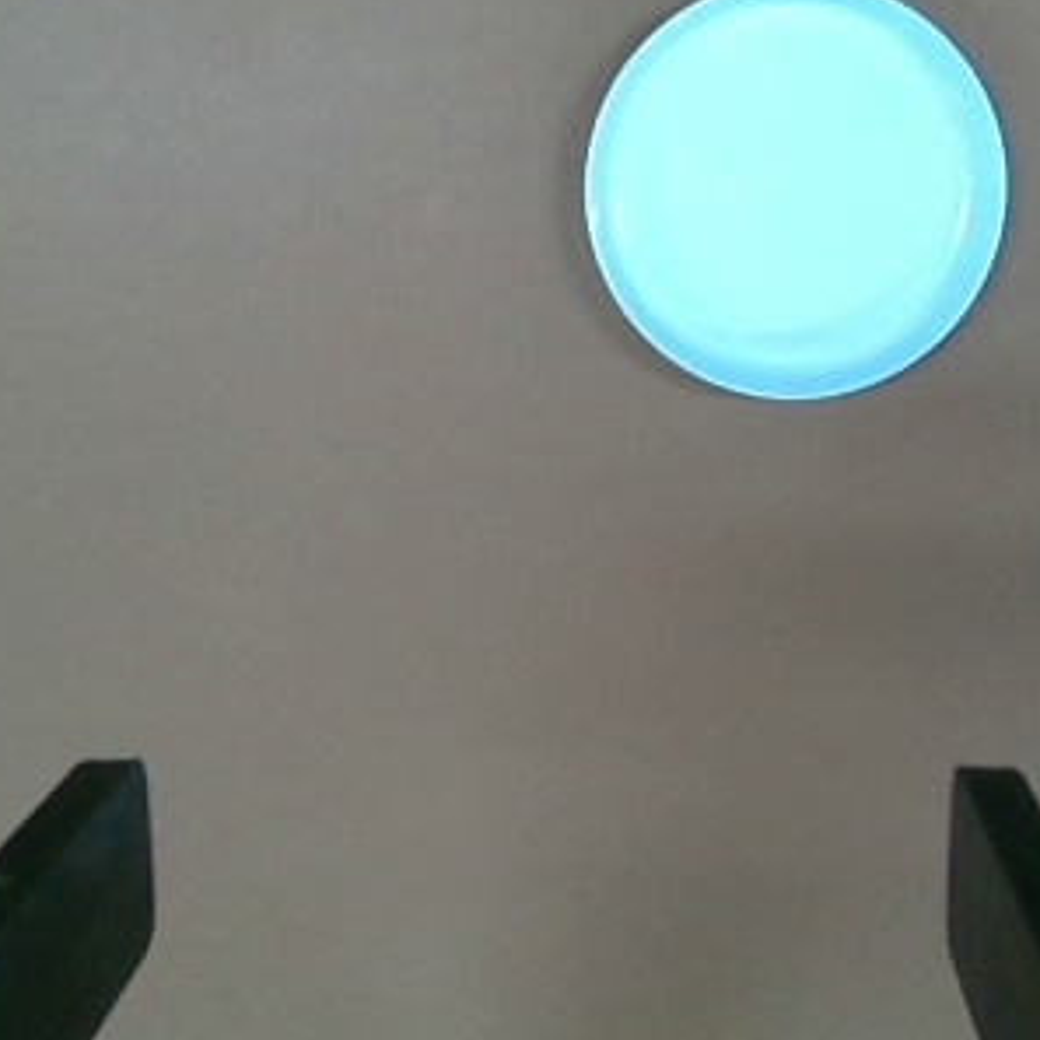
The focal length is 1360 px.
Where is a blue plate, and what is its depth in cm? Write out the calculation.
Position in the image: (800, 183)
Opposite edges: (586, 187), (1006, 187)
Span in the image = 1006 − 586 = 420 px
Physical span ≈ 18.7 cm
Depth = focal length × physical span / span in the image = 1360 × 18.7 / 420 = 60.6 cm
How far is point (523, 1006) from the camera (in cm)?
65.3
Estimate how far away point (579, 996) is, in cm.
65.2
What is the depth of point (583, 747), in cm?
64.0
